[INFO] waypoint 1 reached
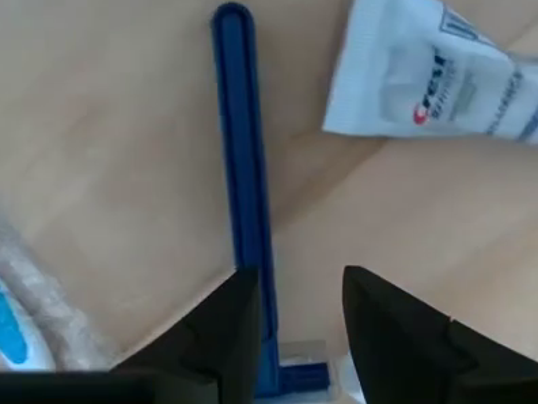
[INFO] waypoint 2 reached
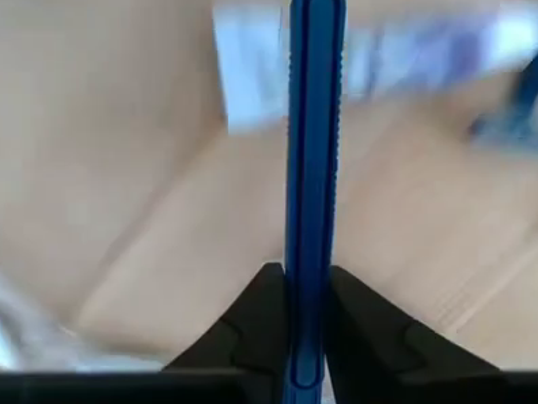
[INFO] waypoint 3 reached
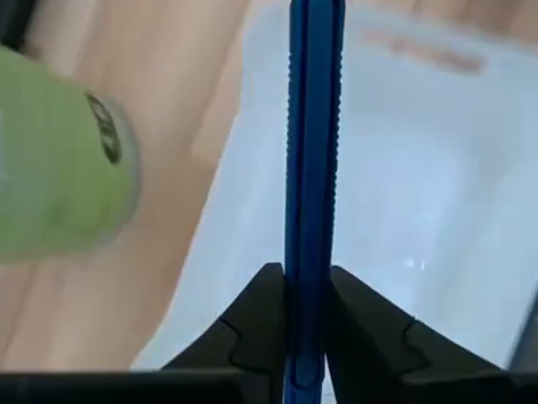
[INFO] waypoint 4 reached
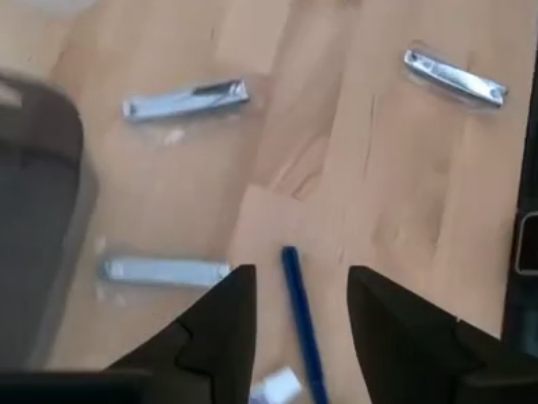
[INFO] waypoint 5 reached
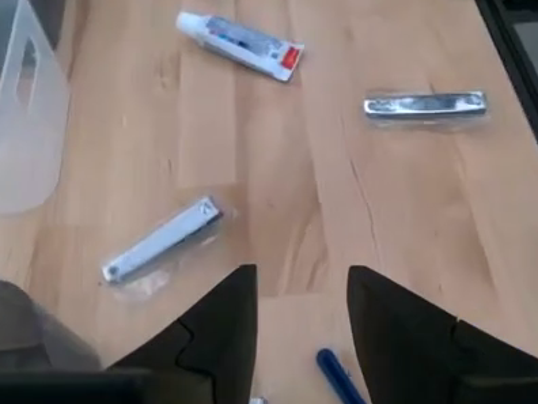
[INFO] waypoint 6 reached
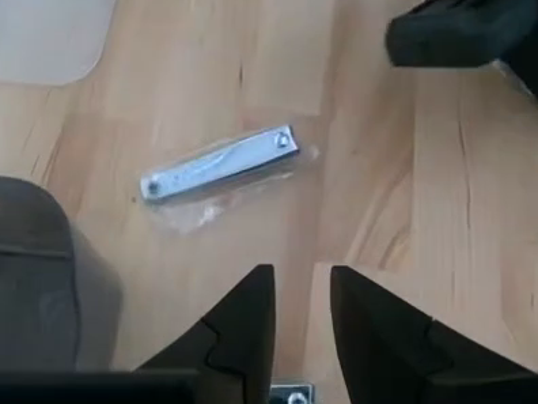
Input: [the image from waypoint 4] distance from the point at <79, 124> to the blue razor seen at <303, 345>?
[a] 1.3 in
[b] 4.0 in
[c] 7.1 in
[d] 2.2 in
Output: c
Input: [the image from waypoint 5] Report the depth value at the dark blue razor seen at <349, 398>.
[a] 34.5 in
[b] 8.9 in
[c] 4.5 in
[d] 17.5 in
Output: b
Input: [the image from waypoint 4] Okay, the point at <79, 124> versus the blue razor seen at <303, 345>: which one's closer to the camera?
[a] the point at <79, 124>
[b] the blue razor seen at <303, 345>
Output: a
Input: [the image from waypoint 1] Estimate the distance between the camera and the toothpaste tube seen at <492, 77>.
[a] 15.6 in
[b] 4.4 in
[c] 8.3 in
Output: b
